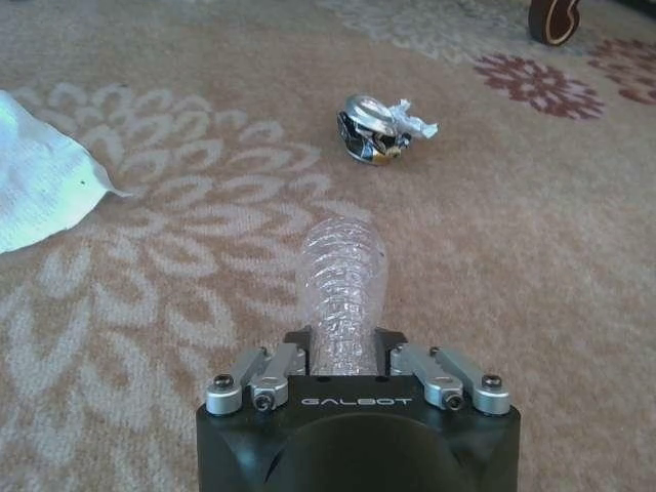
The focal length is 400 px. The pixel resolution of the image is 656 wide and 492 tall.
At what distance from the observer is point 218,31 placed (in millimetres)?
572

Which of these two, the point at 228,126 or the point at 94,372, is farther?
the point at 228,126

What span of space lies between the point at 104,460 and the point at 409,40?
0.703 m

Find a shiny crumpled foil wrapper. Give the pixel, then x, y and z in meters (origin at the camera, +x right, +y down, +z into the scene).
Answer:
(374,129), at (0.049, -0.113, 0.382)

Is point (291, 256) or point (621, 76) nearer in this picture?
point (291, 256)

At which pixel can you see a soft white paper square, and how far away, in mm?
(41, 185), 307 mm

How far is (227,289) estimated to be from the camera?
0.277 metres

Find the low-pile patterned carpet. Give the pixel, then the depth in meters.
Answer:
(155, 338), 0.245 meters

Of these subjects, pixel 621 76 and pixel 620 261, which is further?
pixel 621 76

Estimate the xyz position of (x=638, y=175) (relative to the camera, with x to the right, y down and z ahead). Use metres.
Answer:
(0.380, -0.088, 0.480)

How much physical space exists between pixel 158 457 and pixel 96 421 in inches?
1.53

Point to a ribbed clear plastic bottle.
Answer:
[342,298]

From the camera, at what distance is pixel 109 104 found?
408 mm

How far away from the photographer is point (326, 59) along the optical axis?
56.3cm

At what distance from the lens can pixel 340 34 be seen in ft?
2.089

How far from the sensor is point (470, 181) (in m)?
0.413

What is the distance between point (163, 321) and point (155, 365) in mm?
30

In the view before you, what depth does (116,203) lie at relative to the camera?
315 mm

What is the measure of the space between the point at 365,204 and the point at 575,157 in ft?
1.005

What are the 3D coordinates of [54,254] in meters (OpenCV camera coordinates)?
(-0.185, 0.004, 0.274)

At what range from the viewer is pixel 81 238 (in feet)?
0.941
